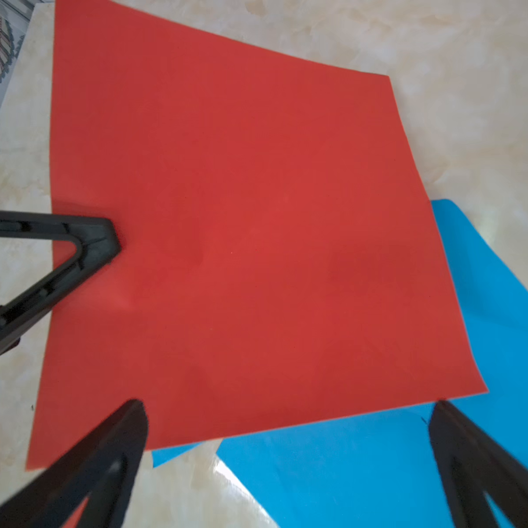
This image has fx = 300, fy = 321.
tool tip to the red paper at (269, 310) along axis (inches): 2.1
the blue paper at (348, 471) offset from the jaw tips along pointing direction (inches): 1.7
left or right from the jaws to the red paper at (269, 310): left
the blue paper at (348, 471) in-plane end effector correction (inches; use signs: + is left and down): [-1.4, +4.0]
